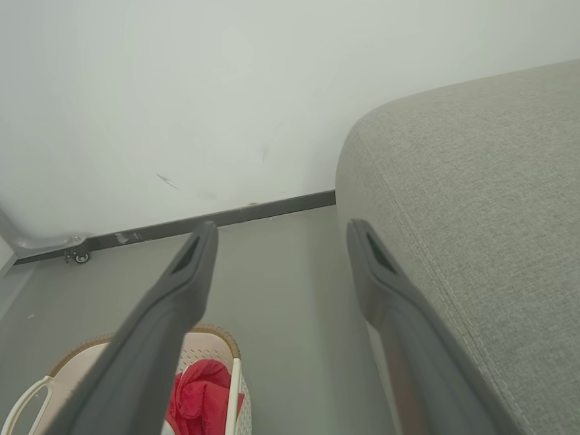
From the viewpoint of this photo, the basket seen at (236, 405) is 35 cm away.
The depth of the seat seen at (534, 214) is 24 cm.
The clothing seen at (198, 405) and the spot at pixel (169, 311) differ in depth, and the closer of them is the spot at pixel (169, 311).
